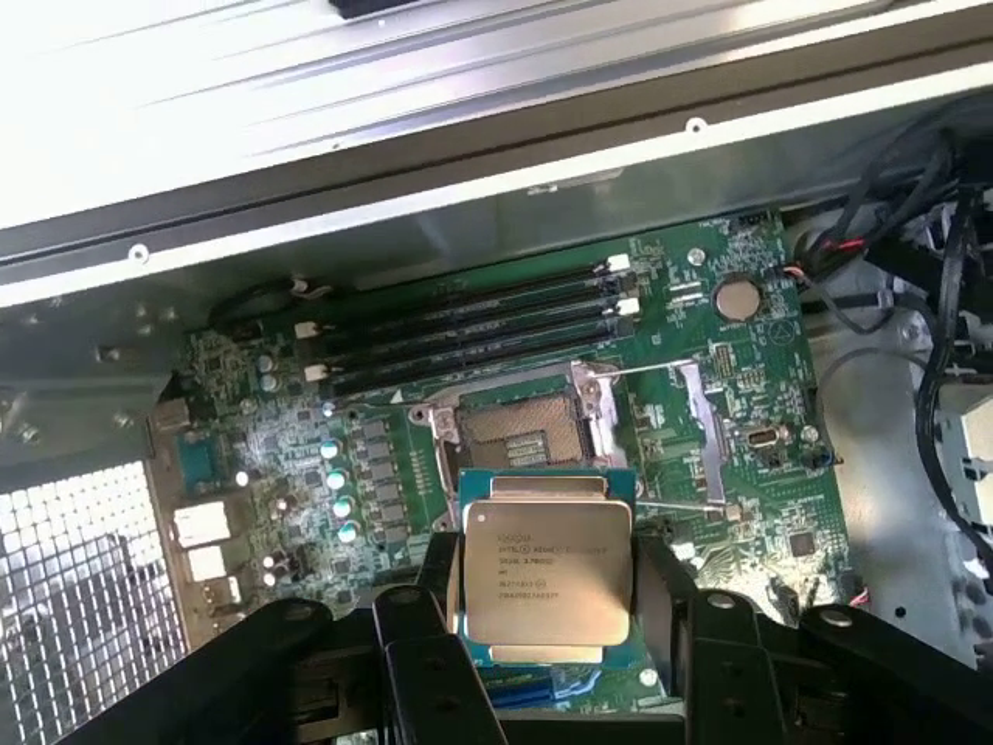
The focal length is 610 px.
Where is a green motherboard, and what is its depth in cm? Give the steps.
Position in the image: (649, 353)
Edges: (256, 514), (813, 409)
Apparent span = √((813 - 256)² + (514 - 409)²) = 567 px
True span ≈ 27.5 cm
Distance = focal length × true span / apparent span = 610 × 27.5 / 567 = 29.6 cm
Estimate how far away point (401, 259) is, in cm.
26.4
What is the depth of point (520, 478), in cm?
15.0
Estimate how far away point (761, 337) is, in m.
0.291
